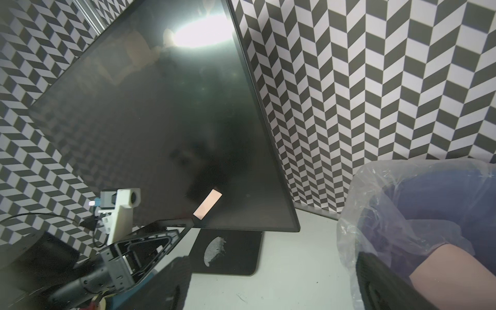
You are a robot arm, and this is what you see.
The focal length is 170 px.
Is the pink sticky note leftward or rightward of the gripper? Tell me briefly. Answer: Left, judging by the image.
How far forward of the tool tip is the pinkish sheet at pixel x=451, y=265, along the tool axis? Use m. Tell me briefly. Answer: That'd be 0.072 m.
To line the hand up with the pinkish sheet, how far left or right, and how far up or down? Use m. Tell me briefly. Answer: About 0.227 m to the right and 0.107 m down.
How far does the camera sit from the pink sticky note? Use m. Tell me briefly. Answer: 0.331 m, roughly.
